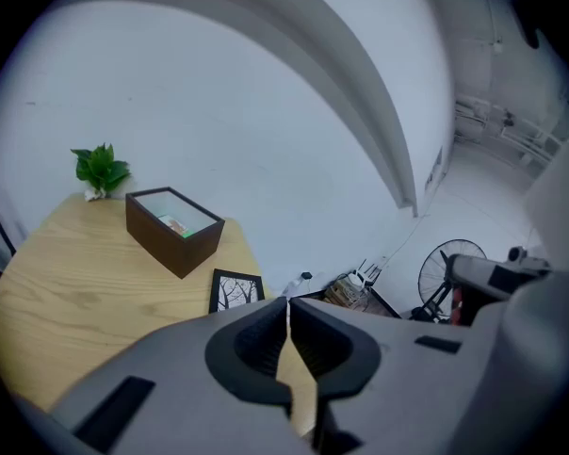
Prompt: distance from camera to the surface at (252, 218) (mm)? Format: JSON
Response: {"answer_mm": 609}

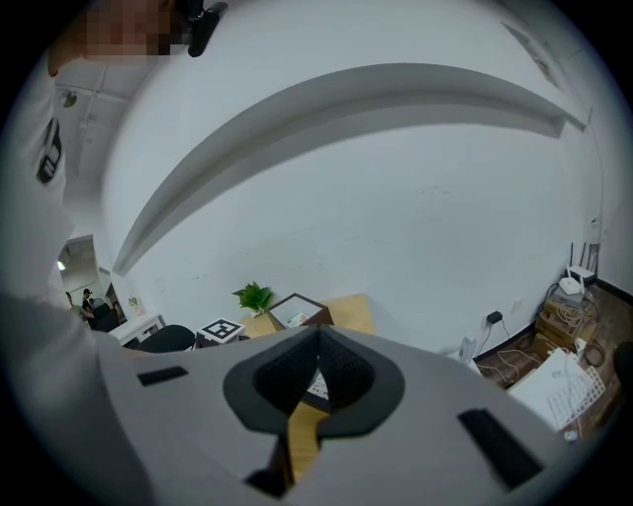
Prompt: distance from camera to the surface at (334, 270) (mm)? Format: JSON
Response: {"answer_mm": 586}

